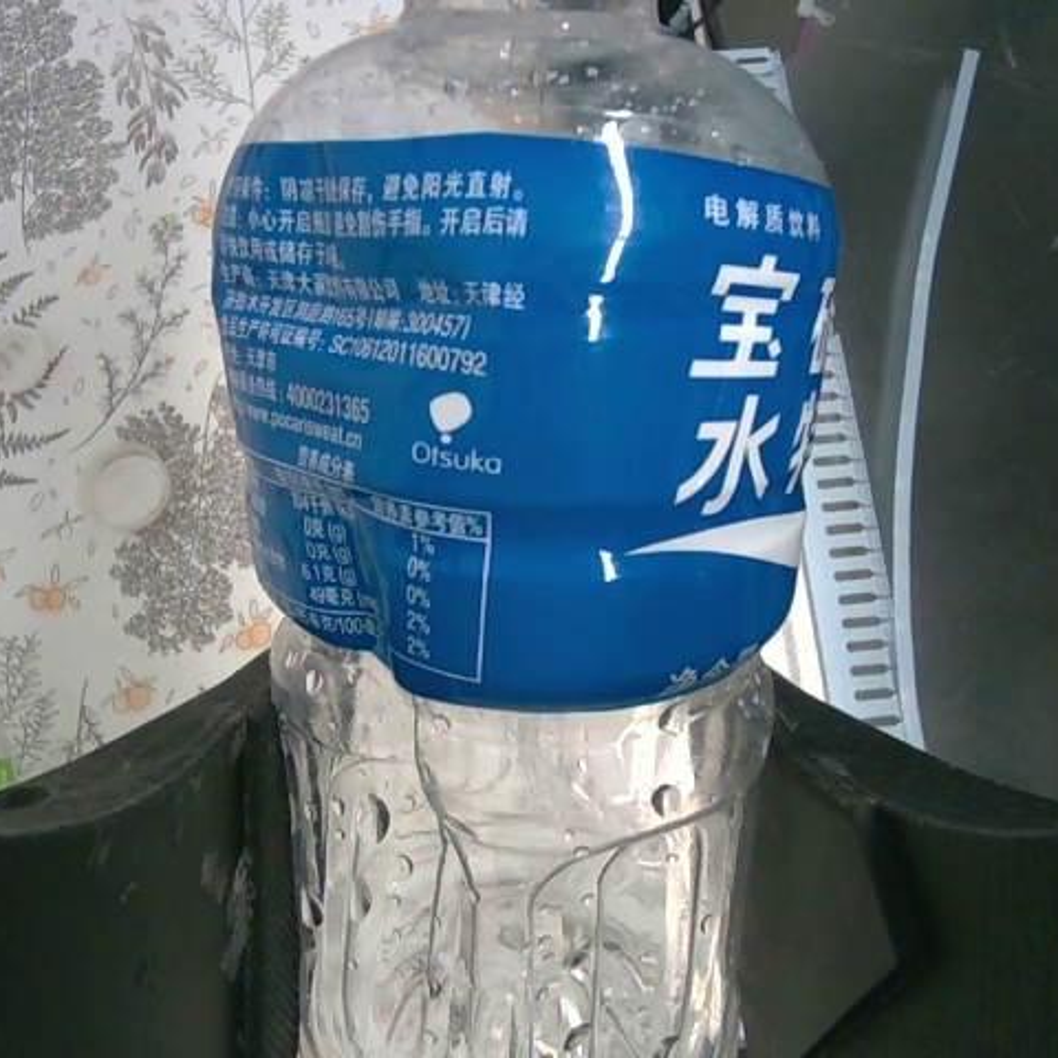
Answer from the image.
Shifting the small whitish round cap located at column 124, row 486 which way, right or left in the camera view, would widen the horizontal gap between it and the bottle located at column 525, row 232?
Answer: Left
After releasing the small whitish round cap located at column 124, row 486, which way in the camera image should the wrist move to get to the bottle located at column 525, row 232, left or right?
Answer: Right
